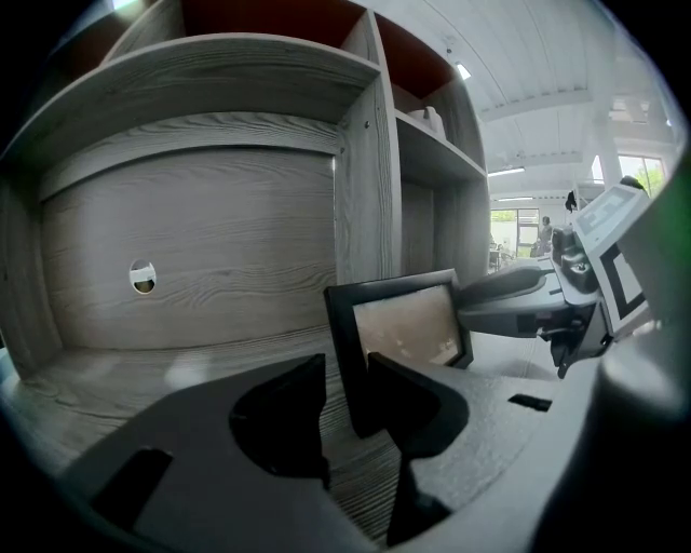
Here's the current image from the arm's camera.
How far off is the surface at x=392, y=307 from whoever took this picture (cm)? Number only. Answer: 12.3
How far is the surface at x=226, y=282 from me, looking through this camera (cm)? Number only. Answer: 19.4
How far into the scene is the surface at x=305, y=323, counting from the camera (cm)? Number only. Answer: 25.4
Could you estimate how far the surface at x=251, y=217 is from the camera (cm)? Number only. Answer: 19.6
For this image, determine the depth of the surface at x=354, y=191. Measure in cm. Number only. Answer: 18.7
